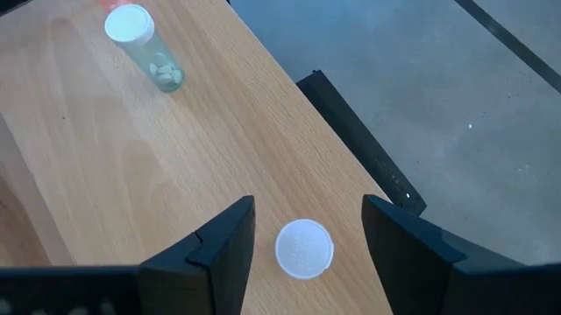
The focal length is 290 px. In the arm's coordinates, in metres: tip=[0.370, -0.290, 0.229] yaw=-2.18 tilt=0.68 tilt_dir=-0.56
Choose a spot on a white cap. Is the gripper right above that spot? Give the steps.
White cap: pixel (304, 248)
Spot straight below the gripper: (310, 214)
Offset right in the image: about -0.003 m
Offset up in the image: about -0.015 m
Image right, in the arm's axes = (cos(yaw), sin(yaw)) = (cos(-2.18), sin(-2.18)) = (-0.572, -0.820)
Image up, in the arm's axes = (-sin(yaw), cos(yaw)) = (0.820, -0.572)
Move = offset right * image right + offset up * image up = -0.003 * (-0.572, -0.820) + (-0.015) * (0.820, -0.572) = (-0.011, 0.011) m
Goal = tip + move = (0.370, -0.290) + (-0.011, 0.011) = (0.359, -0.279) m
Length of the move = sqrt((-0.011)^2 + 0.011^2) = 0.016 m
Lined up (within 0.02 m)? 0.016 < 0.02, so yes
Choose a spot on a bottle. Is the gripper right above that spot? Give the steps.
Bottle: pixel (131, 31)
Spot straight below the gripper: (310, 214)
Offset right in the image: about -0.101 m
Offset up in the image: about 0.101 m
Image right, in the arm's axes = (cos(yaw), sin(yaw)) = (cos(-2.18), sin(-2.18)) = (-0.572, -0.820)
Image up, in the arm's axes = (-sin(yaw), cos(yaw)) = (0.820, -0.572)
Move = offset right * image right + offset up * image up = -0.101 * (-0.572, -0.820) + 0.101 * (0.820, -0.572) = (0.141, 0.025) m
Goal = tip + move = (0.370, -0.290) + (0.141, 0.025) = (0.511, -0.265) m
Length of the move = sqrt(0.141^2 + 0.025^2) = 0.143 m
Lined up (within 0.02 m)? 0.143 >= 0.02, so no
